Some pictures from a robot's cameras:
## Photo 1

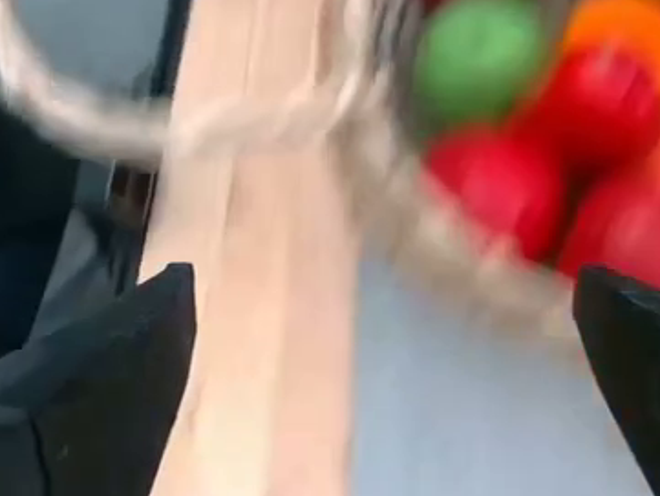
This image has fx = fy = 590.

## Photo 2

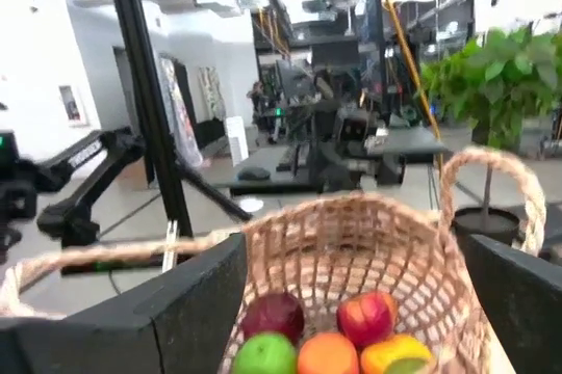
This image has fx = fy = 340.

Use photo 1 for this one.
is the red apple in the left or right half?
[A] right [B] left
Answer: [A]
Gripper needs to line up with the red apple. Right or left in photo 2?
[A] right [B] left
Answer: [A]
